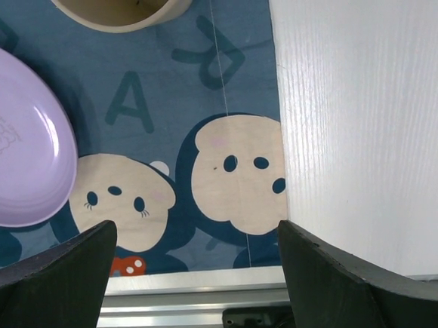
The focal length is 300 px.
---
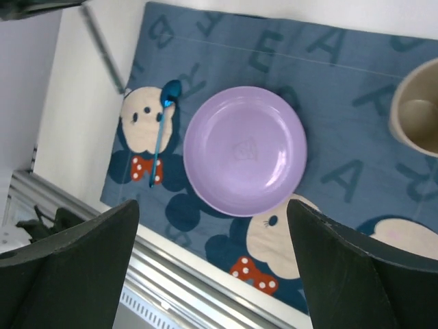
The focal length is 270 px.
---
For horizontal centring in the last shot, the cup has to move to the left.
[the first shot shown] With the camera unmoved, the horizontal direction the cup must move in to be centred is right.
